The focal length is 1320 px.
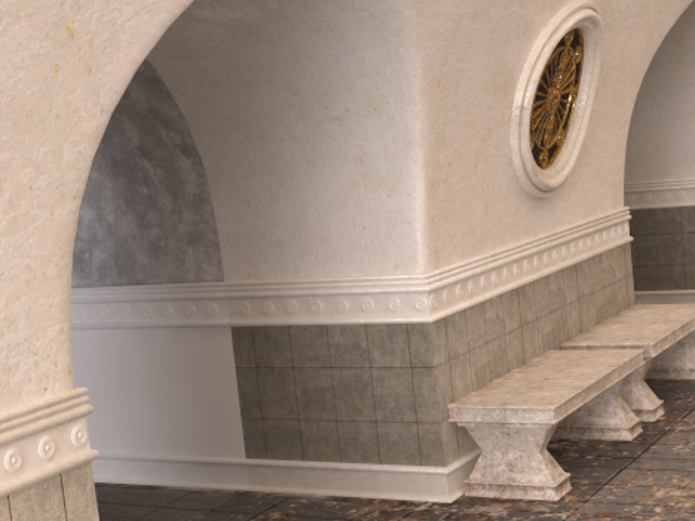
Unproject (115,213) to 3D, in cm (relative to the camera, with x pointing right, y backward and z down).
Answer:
(-139, -785, -28)

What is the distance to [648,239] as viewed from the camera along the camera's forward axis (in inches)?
490

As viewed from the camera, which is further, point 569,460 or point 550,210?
point 550,210

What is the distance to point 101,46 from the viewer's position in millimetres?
4372

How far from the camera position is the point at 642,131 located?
12296 mm

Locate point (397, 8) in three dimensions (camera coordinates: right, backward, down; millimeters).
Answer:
(232, -6161, -1179)

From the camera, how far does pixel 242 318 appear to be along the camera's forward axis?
7.51 metres

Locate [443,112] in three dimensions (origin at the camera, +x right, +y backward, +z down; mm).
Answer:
(497, -6845, -771)

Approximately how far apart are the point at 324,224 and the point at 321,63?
0.95 meters

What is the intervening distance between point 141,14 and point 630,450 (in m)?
4.39

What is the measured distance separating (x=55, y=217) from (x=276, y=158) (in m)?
2.85

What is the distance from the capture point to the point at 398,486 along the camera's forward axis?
7.15 metres

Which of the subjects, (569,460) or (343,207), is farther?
(569,460)

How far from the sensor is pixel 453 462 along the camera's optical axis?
707cm

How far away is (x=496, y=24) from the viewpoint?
7055 mm

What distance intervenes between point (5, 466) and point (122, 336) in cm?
374

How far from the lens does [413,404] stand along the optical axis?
7031 mm

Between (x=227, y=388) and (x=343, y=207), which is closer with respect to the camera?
(x=343, y=207)

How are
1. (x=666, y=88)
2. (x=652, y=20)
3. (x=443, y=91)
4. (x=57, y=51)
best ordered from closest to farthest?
(x=57, y=51) → (x=443, y=91) → (x=652, y=20) → (x=666, y=88)

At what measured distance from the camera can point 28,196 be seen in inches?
168

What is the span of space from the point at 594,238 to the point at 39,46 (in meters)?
5.68

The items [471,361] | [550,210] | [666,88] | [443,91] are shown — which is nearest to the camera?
[443,91]

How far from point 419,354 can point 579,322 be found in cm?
217
